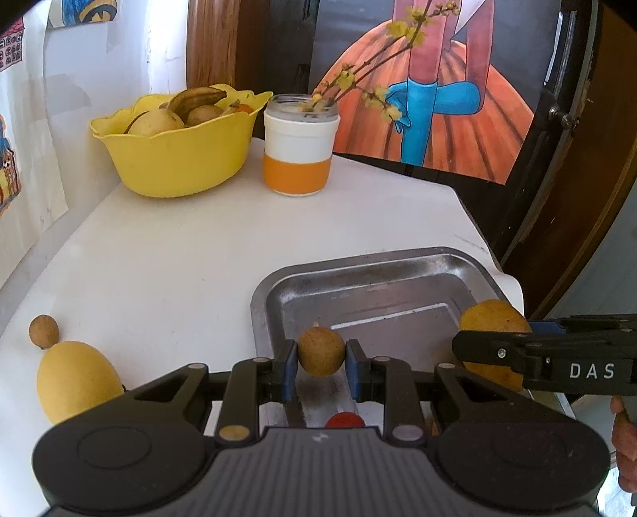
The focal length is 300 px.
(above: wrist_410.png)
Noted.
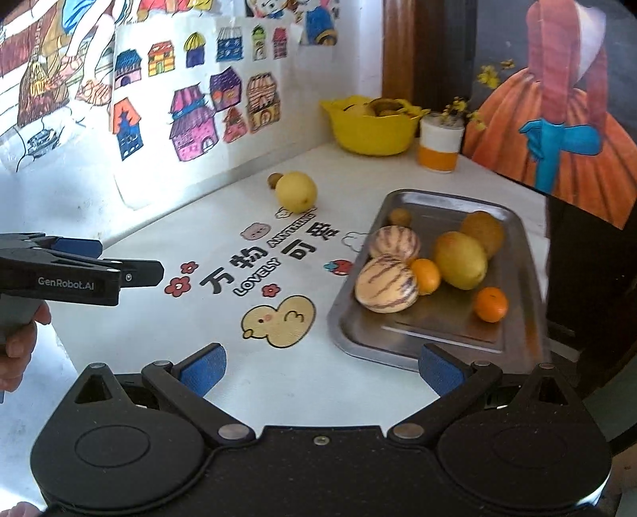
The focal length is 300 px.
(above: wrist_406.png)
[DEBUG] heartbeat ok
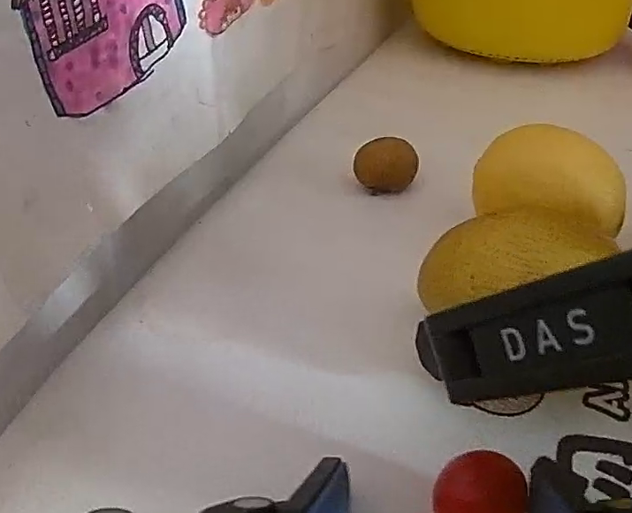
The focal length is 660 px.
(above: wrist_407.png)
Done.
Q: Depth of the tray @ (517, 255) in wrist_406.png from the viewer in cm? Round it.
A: approx. 31 cm
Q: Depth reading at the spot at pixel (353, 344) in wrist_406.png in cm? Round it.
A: approx. 23 cm
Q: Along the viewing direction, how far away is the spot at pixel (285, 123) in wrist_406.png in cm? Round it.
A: approx. 50 cm
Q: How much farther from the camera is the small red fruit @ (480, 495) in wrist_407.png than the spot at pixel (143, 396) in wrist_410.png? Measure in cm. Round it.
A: 7 cm
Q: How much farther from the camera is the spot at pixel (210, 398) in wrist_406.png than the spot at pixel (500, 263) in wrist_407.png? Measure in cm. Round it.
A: 3 cm
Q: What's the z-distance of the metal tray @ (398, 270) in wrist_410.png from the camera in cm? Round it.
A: approx. 24 cm
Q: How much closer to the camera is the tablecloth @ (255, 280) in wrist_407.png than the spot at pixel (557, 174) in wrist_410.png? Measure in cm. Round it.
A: 38 cm
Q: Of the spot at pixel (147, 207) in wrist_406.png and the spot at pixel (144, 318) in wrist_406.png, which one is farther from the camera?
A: the spot at pixel (147, 207) in wrist_406.png
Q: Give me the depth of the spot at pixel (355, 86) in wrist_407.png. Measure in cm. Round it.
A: approx. 41 cm
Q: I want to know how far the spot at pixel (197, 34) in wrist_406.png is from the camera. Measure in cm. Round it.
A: approx. 28 cm
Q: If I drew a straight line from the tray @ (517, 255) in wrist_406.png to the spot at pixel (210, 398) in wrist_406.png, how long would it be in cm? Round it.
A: approx. 37 cm
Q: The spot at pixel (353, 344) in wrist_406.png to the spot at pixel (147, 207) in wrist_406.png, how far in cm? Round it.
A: approx. 34 cm
